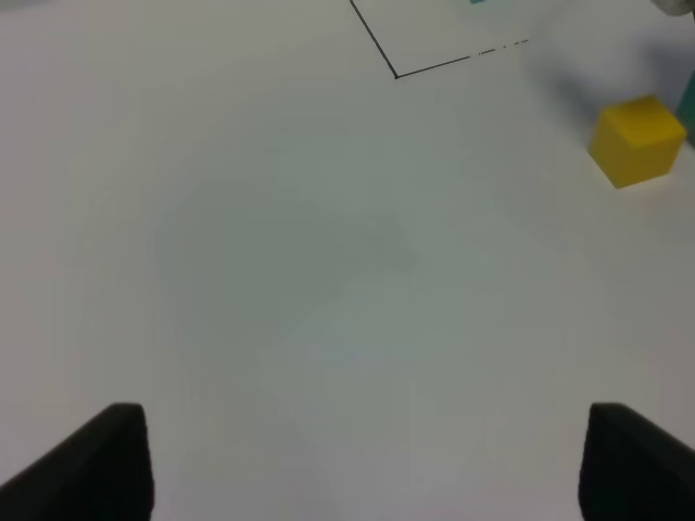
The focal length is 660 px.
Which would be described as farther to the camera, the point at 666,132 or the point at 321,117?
the point at 321,117

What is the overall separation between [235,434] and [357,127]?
23.7cm

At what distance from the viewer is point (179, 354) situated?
37.0 centimetres

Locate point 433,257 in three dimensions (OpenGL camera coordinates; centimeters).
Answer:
(4.9, 0.4, -40.4)

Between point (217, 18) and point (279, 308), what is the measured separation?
0.964 feet

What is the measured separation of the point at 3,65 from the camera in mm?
525

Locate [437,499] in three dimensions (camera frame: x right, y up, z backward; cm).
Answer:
(4.0, -11.3, -31.8)

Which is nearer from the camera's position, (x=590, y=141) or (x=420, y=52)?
(x=590, y=141)

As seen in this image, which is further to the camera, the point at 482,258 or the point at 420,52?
the point at 420,52

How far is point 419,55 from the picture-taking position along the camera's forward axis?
1.701ft

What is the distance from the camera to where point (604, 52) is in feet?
1.69

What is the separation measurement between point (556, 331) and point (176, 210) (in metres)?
0.25

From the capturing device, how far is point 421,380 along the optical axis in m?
0.36

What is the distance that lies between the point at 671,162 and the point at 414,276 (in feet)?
0.62

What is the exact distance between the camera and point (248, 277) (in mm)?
399

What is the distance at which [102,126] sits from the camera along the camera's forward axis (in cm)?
48.2

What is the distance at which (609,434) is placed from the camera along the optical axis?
0.340 ft

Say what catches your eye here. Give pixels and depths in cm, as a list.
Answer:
- loose yellow cube (637, 140): 41.4 cm
